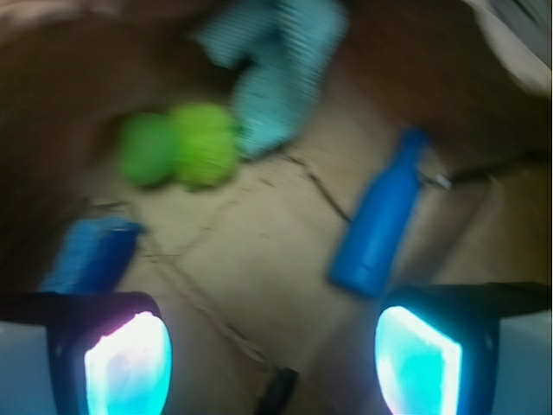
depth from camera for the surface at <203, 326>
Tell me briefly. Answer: In this image, the depth of the surface at <203, 326> is roughly 16.6 cm.
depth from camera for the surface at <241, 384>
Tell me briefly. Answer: In this image, the depth of the surface at <241, 384> is roughly 16.0 cm.
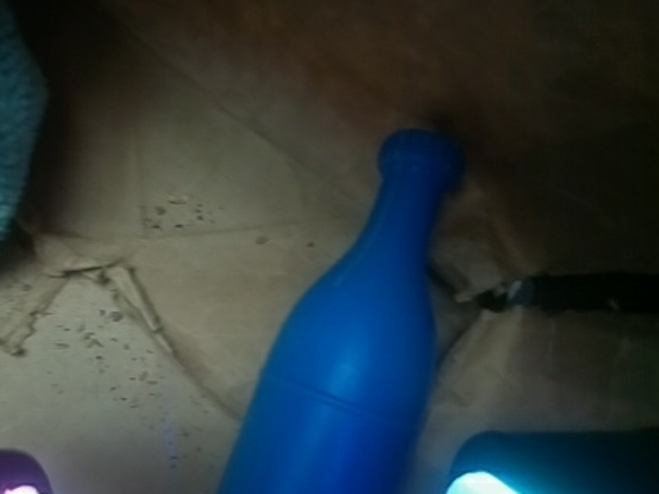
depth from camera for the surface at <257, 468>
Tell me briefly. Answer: In this image, the depth of the surface at <257, 468> is roughly 9.1 cm.
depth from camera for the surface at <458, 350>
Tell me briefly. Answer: In this image, the depth of the surface at <458, 350> is roughly 12.4 cm.
